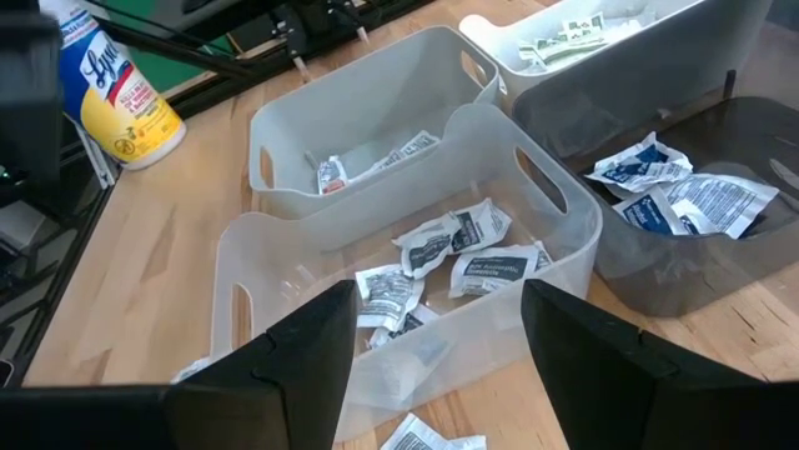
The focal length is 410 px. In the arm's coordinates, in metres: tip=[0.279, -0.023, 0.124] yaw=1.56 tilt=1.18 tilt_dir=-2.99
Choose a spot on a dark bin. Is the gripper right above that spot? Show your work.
Dark bin: at (681, 199)
Where the gripper would land: (526, 439)
Offset right in the image ≈ 0.109 m
Offset up in the image ≈ 0.105 m
Image right, in the arm's axes = (cos(yaw), sin(yaw)) = (cos(1.56), sin(1.56)) = (0.011, 1.000)
Image up, in the arm's axes = (-sin(yaw), cos(yaw)) = (-1.000, 0.011)
Move = offset right · image right + offset up · image up = 0.109 · (0.011, 1.000) + 0.105 · (-1.000, 0.011) = (-0.104, 0.110) m
Target = tip + move = (0.279, -0.023) + (-0.104, 0.110) = (0.175, 0.087) m
Length of the move = √((-0.104)² + 0.110²) = 0.151 m
Lined up (within 0.02 m)? 0.151 ≥ 0.02, so no
